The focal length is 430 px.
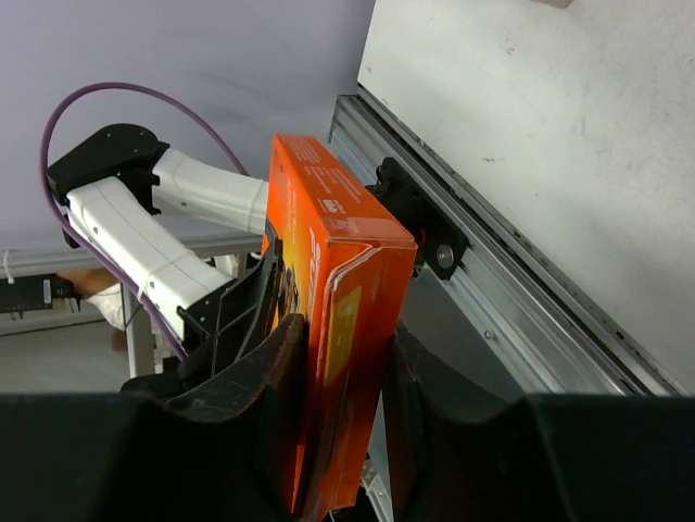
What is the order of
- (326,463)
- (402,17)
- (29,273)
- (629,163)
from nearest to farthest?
(326,463) → (629,163) → (402,17) → (29,273)

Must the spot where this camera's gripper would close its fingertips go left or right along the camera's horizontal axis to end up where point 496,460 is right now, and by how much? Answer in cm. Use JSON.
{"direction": "right", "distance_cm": 1.7}

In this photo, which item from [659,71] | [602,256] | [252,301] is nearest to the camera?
[252,301]

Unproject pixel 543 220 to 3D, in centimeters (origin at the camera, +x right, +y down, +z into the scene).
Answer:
(18.8, -3.7, 40.4)

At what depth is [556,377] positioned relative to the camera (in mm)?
407

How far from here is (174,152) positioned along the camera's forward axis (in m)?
0.47

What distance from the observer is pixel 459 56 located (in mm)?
478

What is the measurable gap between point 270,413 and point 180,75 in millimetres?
645

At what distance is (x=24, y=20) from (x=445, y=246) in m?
0.57

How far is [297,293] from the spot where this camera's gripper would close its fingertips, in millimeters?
16

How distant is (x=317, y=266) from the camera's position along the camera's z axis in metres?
0.11

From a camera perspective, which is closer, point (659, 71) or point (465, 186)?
point (659, 71)

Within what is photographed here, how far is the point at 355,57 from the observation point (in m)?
0.70

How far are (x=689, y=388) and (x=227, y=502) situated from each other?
0.37 metres

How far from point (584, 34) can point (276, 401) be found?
0.40m

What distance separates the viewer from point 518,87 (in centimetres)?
41.2

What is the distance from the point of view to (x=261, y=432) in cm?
7.4

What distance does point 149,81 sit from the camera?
598 millimetres

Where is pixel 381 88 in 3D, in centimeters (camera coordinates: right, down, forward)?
(5.4, -25.2, 63.0)

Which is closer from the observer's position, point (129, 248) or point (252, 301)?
point (252, 301)

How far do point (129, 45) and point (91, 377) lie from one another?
3.15 meters

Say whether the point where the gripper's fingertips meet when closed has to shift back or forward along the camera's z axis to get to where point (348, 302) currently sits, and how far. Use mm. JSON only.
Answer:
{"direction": "back", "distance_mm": 43}

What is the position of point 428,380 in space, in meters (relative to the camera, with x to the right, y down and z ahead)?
(0.016, 0.023, 0.083)

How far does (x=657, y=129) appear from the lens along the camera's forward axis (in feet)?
1.01

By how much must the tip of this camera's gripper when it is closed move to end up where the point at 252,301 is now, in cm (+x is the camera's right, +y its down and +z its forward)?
(-5.2, 0.6, 10.4)

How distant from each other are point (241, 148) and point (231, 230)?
0.503ft

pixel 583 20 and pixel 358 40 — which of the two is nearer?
pixel 583 20
